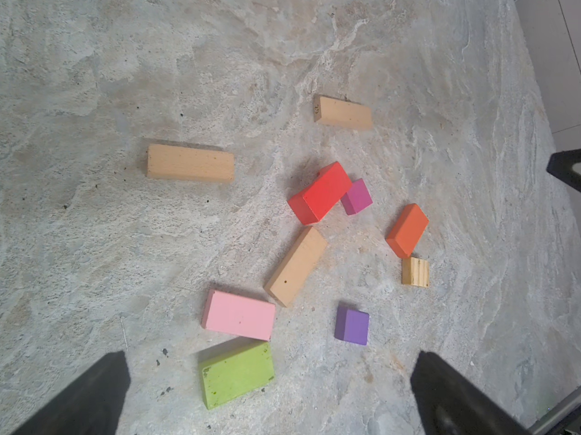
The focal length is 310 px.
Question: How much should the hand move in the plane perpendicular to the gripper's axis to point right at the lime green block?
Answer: 3cm left and 15cm down.

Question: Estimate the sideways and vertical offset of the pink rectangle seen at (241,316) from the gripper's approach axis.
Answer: 2cm left and 12cm down.

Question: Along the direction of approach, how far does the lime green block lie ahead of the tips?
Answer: Approx. 10cm.

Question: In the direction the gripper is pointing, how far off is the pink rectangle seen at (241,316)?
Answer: Approx. 13cm.

